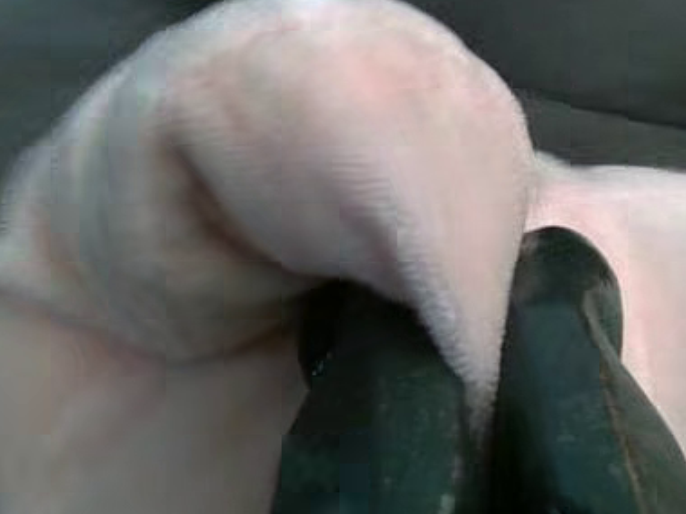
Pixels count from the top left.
Calculate the distance from the point at x=31, y=365 to the point at x=383, y=199. (in inches) A rough figure will do. Number only. -> 3
Is the point at x=42, y=408 less than 6 inches out from the lens? -> yes
I'd like the distance from the camera to the point at x=262, y=257. (in inches) A rough figure will do. Number only. -> 3
The point at x=31, y=365 is how far from the camera? (in inches) A rough figure will do. Number only. -> 4
If you stretched a string from the point at x=42, y=408 straight to the pink fabric @ x=342, y=143, how long would it be? (in inches) A rough figure will do. Number only. -> 3
the depth at the point at x=22, y=289? (in inches) A rough figure will do. Number only. -> 4
How far away from the viewer does the point at x=564, y=264 sit? (in inches) A rough figure will do. Number only. -> 3
